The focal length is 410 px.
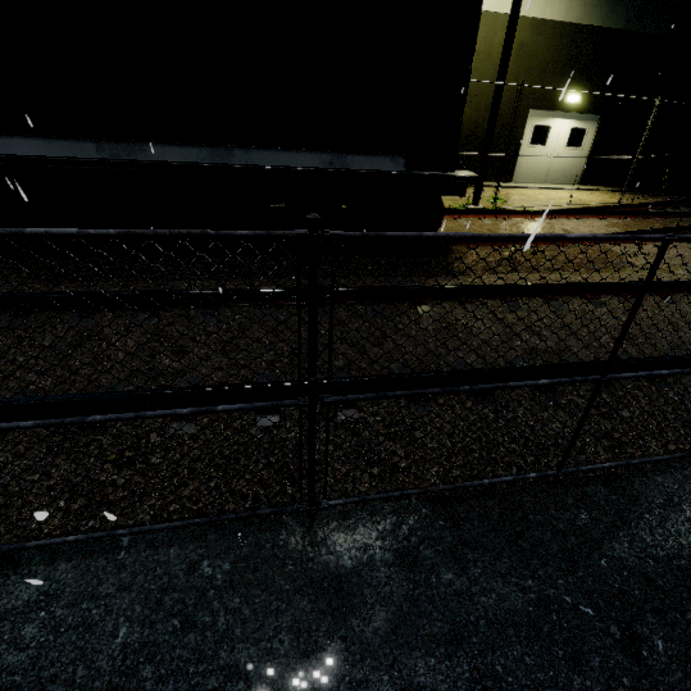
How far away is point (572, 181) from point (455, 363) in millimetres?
15435

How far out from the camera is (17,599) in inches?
102

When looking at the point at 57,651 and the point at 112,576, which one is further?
the point at 112,576

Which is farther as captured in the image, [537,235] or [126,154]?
[126,154]

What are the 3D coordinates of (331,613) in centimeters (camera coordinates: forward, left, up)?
(254, 8, -166)

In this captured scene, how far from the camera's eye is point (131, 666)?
2.30 metres

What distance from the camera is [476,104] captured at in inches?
548

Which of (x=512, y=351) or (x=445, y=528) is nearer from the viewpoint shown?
(x=445, y=528)

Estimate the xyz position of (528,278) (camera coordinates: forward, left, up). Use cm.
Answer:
(720, -331, 119)

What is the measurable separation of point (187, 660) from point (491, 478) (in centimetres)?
245

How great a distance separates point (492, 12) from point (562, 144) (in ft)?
17.2

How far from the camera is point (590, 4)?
42.3 feet

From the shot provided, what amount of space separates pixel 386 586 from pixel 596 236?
2.52 metres

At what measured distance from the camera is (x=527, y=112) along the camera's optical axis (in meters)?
14.3

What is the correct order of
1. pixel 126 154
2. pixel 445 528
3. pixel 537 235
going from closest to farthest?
1. pixel 537 235
2. pixel 445 528
3. pixel 126 154

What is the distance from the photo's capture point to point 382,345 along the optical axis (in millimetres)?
4928

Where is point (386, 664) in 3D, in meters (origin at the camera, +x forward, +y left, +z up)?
(2.32, -0.24, -1.82)

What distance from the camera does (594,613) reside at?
257 centimetres

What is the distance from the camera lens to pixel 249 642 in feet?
7.88

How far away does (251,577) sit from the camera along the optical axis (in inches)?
107

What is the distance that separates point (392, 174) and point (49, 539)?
638cm

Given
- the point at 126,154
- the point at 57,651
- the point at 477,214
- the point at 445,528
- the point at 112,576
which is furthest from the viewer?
the point at 477,214

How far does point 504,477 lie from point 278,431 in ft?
6.40
